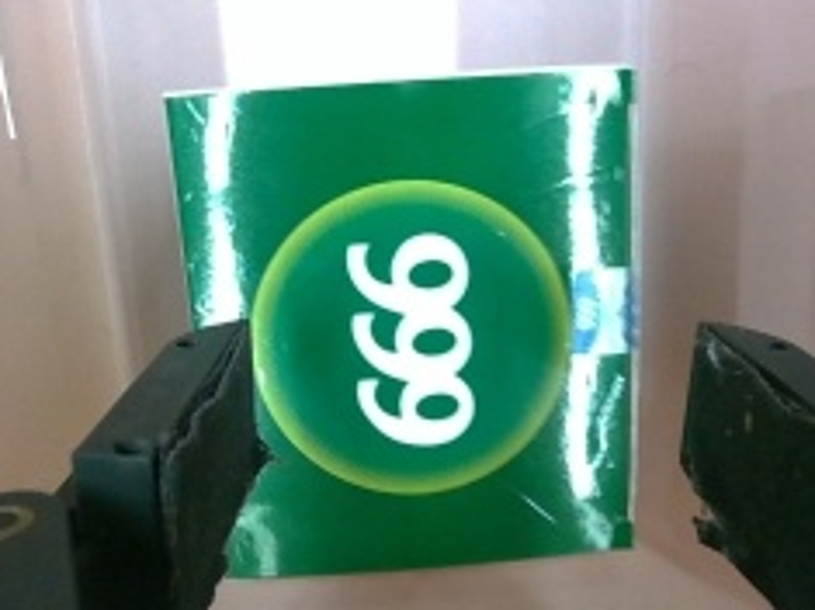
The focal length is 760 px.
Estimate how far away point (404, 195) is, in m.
0.12
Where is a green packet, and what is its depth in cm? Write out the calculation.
Position in the image: (407, 209)
Endpoints: (399, 82), (431, 563)
Apparent span = sqrt((431 - 399)^2 + (563 - 82)^2) = 482 px
Real span: about 8.3 cm
Depth = focal length * real span / apparent span = 760 * 8.3 / 482 = 13.1 cm
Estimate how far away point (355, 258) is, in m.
0.12
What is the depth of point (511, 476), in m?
0.13
